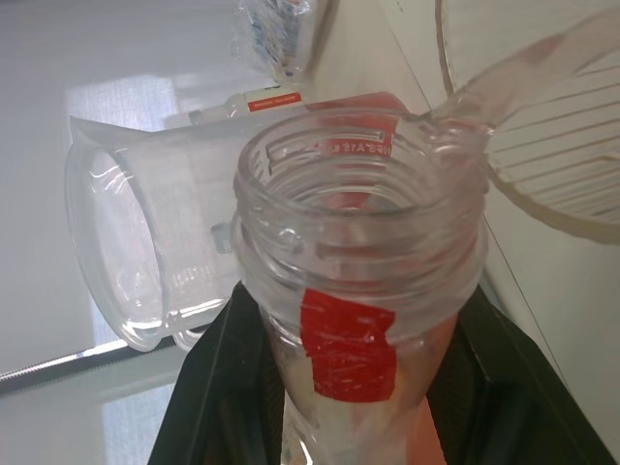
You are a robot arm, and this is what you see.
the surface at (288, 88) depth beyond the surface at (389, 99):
25.5 centimeters
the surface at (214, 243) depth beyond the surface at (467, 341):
20.6 centimeters
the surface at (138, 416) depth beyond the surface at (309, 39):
19.9 centimeters
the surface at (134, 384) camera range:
65.0 centimeters
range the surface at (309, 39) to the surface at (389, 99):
18.6 centimeters
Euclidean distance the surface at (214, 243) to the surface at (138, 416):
52.1 centimeters
